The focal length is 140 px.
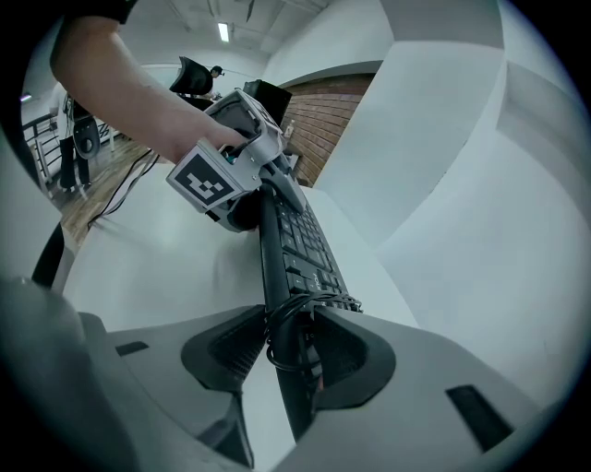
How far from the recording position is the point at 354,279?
0.864 feet

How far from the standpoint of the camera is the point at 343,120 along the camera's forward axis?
2.244ft

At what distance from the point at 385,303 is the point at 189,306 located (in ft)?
1.125

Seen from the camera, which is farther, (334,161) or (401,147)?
(334,161)

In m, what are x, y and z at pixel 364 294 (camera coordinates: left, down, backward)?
(-0.136, 0.116, -0.246)

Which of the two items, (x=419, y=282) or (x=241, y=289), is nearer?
(x=241, y=289)

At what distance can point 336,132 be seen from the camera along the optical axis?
743mm

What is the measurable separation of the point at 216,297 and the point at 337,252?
0.249 m

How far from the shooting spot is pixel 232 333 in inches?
2.51

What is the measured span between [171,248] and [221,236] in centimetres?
7.7

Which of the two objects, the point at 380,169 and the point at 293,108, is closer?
the point at 380,169

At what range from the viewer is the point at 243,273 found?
0.183 m

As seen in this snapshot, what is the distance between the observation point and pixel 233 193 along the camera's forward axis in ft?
0.371

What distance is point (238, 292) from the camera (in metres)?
0.163

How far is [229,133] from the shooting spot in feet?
0.369

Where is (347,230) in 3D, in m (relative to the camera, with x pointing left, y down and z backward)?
(-0.153, -0.014, -0.389)

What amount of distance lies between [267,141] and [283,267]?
0.128 meters
